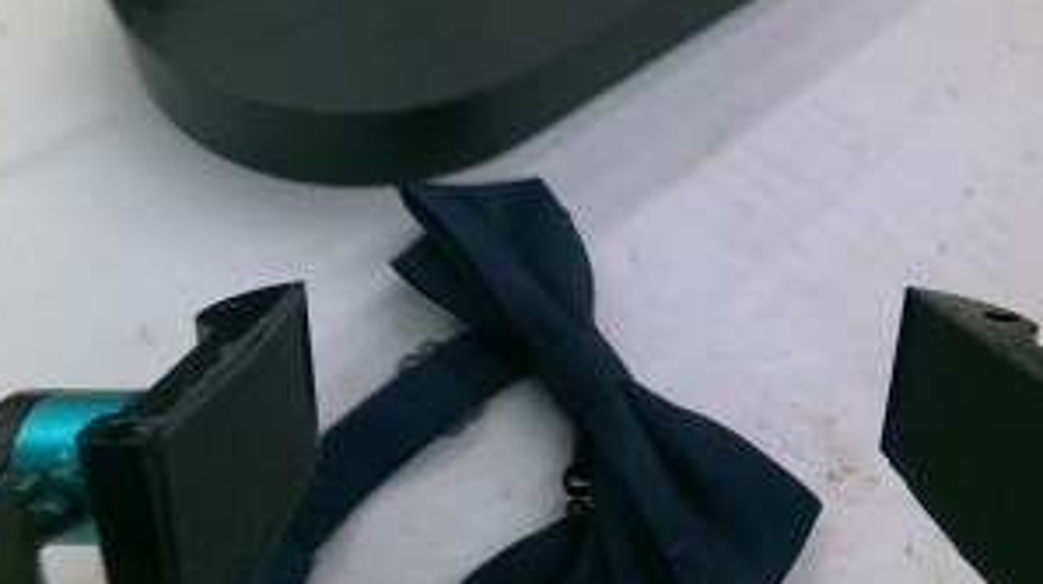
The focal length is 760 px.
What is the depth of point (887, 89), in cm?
25.9
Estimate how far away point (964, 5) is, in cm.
28.8
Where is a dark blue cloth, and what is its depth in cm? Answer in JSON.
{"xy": [680, 529], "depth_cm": 15.2}
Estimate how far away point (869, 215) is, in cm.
22.8
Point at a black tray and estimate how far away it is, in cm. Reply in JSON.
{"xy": [379, 19], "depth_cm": 25.6}
